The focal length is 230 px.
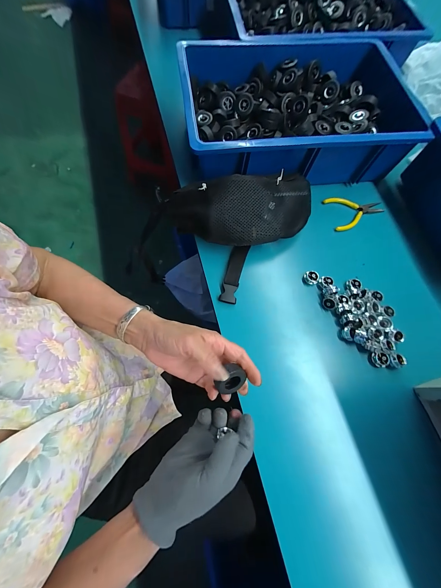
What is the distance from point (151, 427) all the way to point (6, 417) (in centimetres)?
29.5

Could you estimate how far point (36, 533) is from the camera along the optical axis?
0.581 feet

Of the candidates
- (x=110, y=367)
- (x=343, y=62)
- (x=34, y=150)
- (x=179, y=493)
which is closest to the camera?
(x=179, y=493)

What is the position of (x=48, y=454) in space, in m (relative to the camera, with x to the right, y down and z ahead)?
(-0.150, 0.139, 0.190)

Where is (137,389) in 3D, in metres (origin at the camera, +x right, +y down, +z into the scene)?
(-0.139, 0.161, 0.375)

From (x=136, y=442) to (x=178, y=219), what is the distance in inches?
15.61

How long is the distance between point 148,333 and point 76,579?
0.820 feet

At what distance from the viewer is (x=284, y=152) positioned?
0.413m

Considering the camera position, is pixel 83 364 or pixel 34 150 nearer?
pixel 83 364

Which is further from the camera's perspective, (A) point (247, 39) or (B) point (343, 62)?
(B) point (343, 62)

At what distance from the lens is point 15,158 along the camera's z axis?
1372 mm

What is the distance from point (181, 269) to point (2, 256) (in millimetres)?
720

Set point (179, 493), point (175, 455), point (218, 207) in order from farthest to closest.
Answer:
point (218, 207)
point (175, 455)
point (179, 493)

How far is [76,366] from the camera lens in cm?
22.4

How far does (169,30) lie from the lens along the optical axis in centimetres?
72.3

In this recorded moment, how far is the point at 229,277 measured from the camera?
0.411 meters

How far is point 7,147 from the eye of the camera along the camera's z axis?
4.617 feet

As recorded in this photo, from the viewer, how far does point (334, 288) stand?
1.343 ft

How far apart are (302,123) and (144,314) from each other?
1.590 ft

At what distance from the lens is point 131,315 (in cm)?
28.1

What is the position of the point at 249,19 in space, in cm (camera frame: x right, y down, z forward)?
(6.5, -64.7, 57.0)

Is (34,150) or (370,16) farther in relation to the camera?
(34,150)

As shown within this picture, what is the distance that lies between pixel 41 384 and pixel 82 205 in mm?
1406
